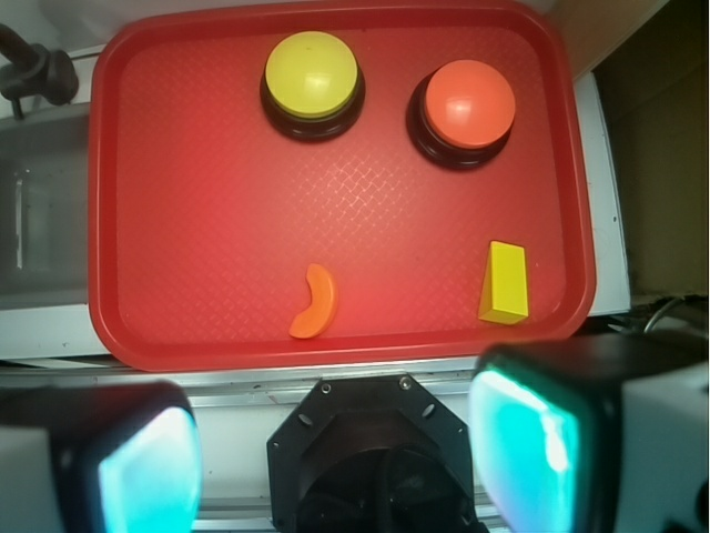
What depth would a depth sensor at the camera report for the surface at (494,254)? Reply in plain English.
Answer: The distance from the camera to the surface at (494,254) is 0.288 metres.
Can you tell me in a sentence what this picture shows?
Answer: A red tray seen from above holds two round push buttons, one yellow and one orange, along with a curved orange piece and a yellow block.
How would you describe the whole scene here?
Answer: A red tray with a textured surface sits on a white surface, with a yellow and an orange dome button on dark bases near its far side and a curved orange piece and a yellow block nearer the camera. To the left is a grey basin with a dark fitting above it, and to the right is a brownish area with some cables. The gripper's blurry dark fingers, with glowing blue-green pads, reach in from the bottom corners with a black mount between them.
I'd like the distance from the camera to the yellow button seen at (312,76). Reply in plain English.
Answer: The yellow button seen at (312,76) has a depth from the camera of 0.268 metres.
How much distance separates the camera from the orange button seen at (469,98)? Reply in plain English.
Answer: The distance between the camera and the orange button seen at (469,98) comes out to 0.267 metres.
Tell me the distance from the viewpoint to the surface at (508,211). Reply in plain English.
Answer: Seen from the camera, the surface at (508,211) lies at a depth of 0.299 metres.
